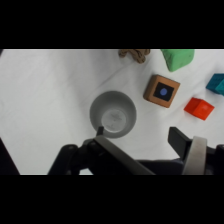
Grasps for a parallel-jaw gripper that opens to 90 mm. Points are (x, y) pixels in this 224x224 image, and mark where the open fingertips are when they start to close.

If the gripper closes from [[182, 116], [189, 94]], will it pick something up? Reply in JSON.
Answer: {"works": false, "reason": "slips"}

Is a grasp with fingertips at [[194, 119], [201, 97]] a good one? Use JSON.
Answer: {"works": true}

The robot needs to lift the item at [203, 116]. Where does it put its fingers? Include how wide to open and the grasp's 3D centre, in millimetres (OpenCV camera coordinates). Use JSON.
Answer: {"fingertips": [[193, 119], [202, 97]], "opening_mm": 82, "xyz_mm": [314, -18, 446]}

